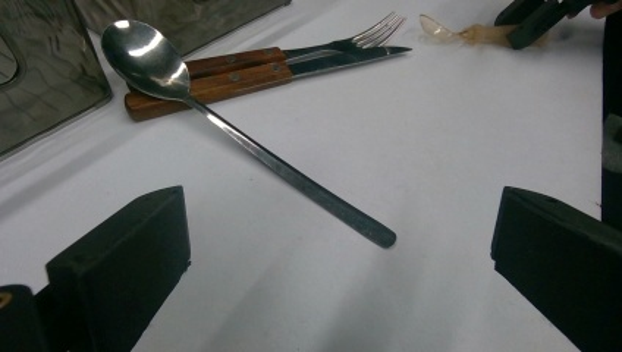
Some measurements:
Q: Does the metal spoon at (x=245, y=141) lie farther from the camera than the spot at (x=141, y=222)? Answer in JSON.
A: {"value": true}
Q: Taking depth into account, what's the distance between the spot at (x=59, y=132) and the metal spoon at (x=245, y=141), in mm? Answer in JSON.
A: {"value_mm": 95}
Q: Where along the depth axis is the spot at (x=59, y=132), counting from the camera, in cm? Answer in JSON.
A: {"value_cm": 16.2}
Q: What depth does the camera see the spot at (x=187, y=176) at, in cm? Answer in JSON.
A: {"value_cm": 15.6}
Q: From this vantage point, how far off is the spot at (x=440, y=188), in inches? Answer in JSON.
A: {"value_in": 6.8}
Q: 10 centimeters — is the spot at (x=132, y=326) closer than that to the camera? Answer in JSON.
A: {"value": true}
